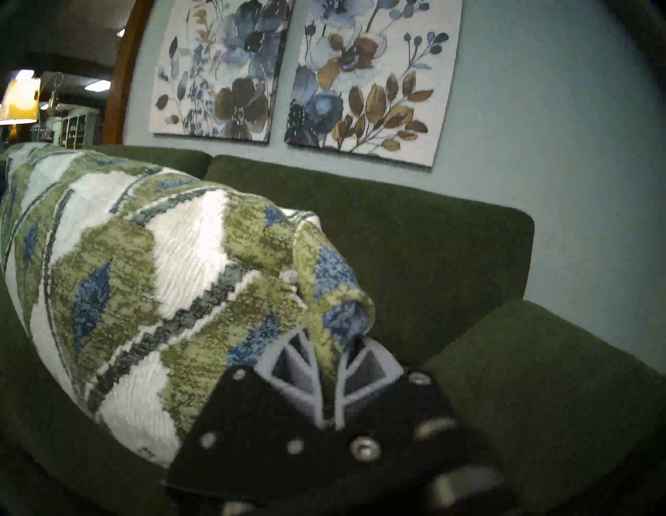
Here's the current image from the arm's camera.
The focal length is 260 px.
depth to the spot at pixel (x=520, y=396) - 10.4 in
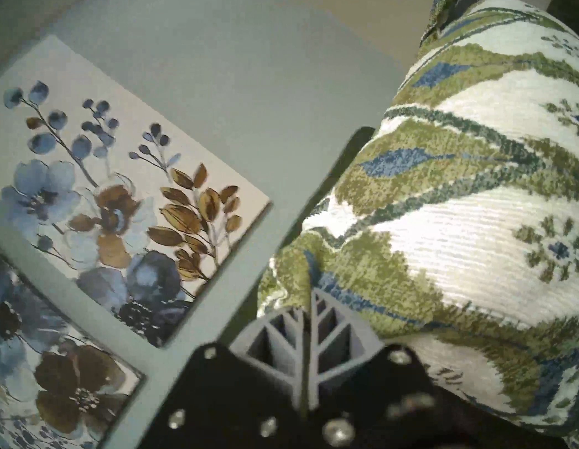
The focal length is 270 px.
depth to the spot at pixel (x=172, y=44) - 42.5 in
